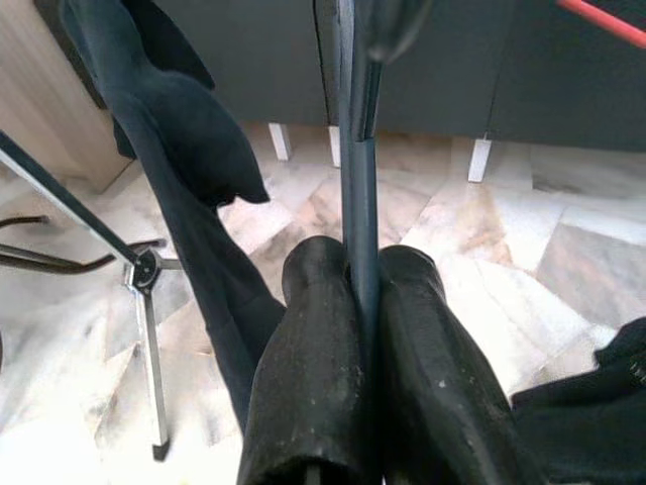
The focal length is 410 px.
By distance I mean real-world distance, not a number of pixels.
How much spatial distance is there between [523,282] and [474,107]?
41.4 cm

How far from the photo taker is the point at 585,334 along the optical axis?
2.794 feet

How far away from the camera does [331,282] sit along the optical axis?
76 mm

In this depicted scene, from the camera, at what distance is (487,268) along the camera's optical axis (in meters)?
0.98

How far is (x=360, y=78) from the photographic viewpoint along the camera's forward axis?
0.231 ft

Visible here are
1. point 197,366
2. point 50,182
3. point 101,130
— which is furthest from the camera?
point 101,130

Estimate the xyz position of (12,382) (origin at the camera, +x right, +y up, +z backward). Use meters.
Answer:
(-0.732, -0.328, -0.945)

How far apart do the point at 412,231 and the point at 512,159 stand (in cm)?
41.8

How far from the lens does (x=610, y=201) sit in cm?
106.8

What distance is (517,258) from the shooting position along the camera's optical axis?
992 mm

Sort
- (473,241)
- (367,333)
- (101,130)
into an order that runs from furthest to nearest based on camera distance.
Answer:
(101,130) > (473,241) > (367,333)

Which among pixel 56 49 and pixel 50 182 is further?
pixel 56 49

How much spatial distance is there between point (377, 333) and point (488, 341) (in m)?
0.89

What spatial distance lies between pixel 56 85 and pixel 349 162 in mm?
1389

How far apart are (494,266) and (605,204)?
0.37 meters

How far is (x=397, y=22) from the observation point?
0.06 meters

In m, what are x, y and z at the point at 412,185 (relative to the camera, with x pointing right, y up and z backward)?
(0.250, 0.164, -1.198)

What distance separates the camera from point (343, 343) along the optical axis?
0.06 m

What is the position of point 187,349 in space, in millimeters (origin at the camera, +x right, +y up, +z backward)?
(-324, -249, -942)

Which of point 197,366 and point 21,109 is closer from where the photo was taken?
point 197,366

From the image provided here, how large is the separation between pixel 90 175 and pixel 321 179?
2.443 feet

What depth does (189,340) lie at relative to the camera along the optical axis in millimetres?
956

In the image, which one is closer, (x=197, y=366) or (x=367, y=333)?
(x=367, y=333)
